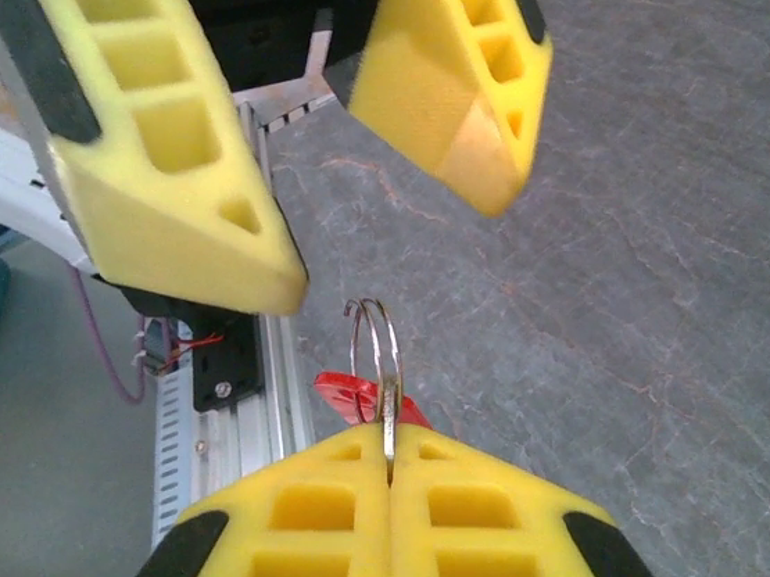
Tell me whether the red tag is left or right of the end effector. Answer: Left.
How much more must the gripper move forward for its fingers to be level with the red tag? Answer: 19 millimetres.
